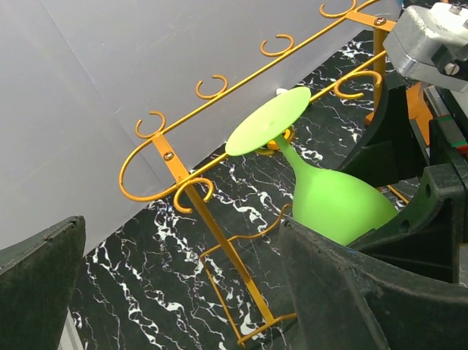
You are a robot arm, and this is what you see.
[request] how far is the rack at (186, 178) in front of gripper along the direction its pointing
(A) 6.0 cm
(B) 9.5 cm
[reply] B
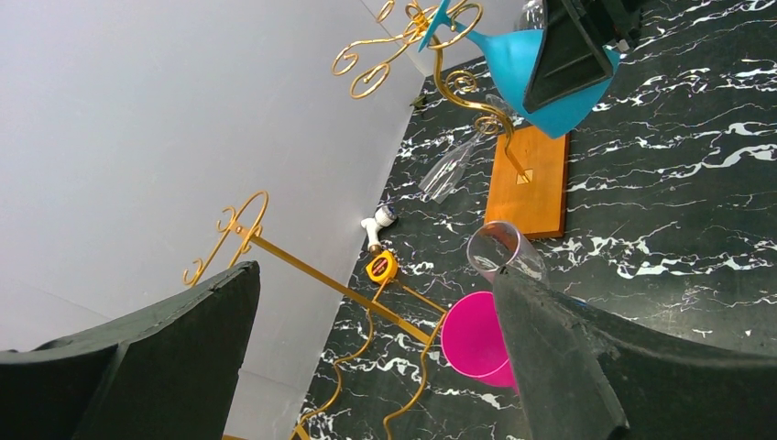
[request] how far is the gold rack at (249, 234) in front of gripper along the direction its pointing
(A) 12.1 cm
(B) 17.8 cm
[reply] B
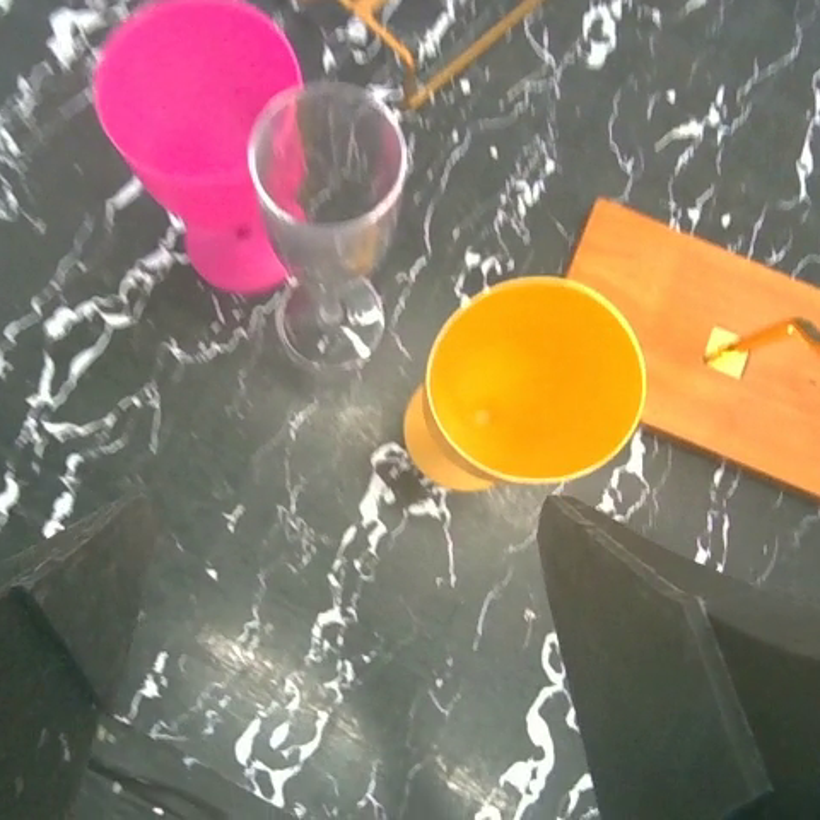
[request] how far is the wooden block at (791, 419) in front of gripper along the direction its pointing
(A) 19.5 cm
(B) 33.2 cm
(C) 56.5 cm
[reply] A
